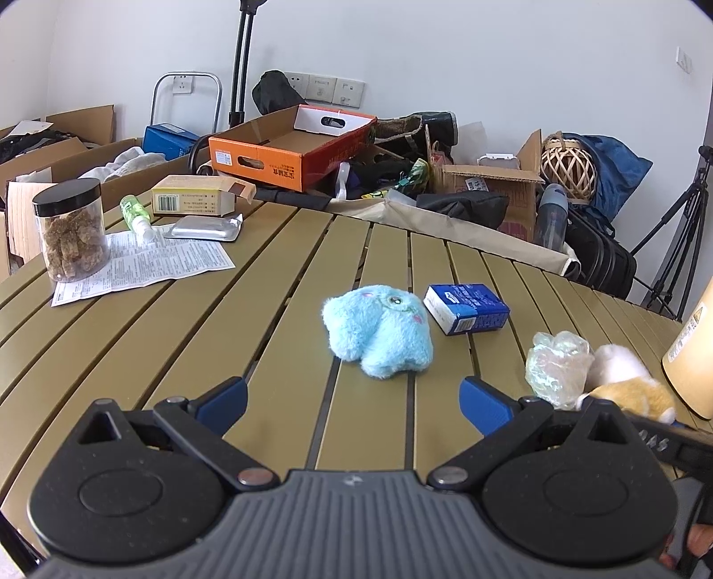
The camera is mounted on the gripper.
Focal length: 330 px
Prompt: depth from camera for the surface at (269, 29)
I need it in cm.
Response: 78 centimetres

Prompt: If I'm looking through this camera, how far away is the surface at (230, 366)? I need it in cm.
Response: 23 centimetres

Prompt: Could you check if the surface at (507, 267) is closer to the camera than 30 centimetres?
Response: no

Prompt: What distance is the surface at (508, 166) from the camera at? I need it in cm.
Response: 76 centimetres

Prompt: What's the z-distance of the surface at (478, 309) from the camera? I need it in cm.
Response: 31 centimetres

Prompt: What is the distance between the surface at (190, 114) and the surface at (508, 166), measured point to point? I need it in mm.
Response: 1044 millimetres

